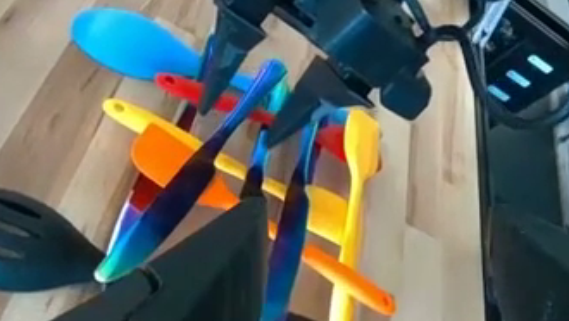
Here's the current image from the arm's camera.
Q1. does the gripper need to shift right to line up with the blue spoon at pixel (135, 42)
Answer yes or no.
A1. No

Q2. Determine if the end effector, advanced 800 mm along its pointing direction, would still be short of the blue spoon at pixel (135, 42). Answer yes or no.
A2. No

